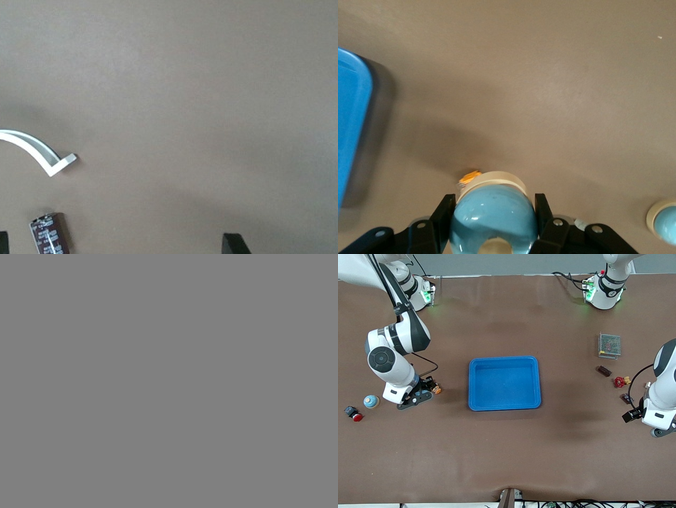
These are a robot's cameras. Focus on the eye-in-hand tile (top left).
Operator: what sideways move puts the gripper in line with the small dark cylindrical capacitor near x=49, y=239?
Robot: Approximately 8.1 cm left.
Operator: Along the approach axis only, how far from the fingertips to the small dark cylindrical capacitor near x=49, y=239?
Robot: Looks like 19.8 cm.
